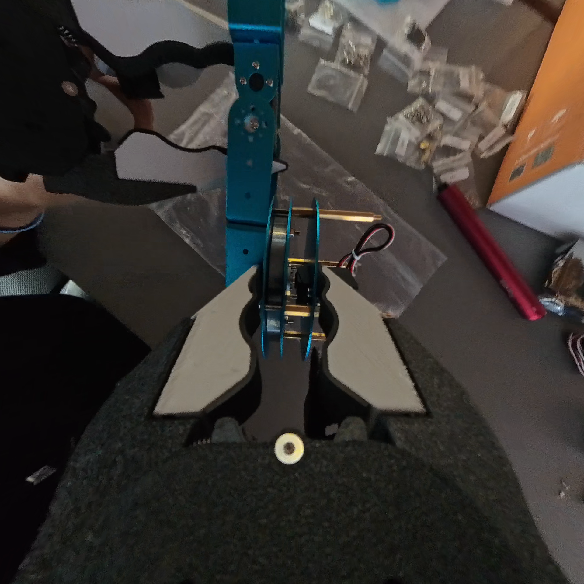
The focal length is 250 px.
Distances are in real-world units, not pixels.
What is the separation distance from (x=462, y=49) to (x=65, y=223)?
48.4 centimetres

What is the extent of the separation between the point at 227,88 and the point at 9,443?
377 millimetres

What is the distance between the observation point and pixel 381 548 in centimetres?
3.9

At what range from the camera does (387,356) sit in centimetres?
7.7

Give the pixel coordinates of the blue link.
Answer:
(252, 151)

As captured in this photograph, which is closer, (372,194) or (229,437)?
(229,437)

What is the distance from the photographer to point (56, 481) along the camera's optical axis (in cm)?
18.8

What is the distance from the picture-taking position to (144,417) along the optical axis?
61 millimetres

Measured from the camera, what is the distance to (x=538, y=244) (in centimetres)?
26.9

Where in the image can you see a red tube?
(486, 252)

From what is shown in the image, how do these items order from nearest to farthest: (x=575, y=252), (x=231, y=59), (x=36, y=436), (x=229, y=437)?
(x=229, y=437) < (x=231, y=59) < (x=36, y=436) < (x=575, y=252)

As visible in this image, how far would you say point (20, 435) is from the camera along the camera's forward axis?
7.35 inches

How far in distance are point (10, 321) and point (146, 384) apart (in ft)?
0.93

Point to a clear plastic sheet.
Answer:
(363, 205)

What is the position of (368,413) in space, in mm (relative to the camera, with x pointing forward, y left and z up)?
(63, -20, -31)

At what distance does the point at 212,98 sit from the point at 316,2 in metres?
0.17

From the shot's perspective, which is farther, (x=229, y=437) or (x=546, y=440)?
(x=546, y=440)

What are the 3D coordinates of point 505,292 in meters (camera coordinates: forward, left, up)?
(0.262, -0.228, 0.000)

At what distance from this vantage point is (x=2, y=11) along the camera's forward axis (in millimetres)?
102

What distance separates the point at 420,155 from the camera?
0.889 ft

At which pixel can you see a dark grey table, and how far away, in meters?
(474, 363), 0.259 meters
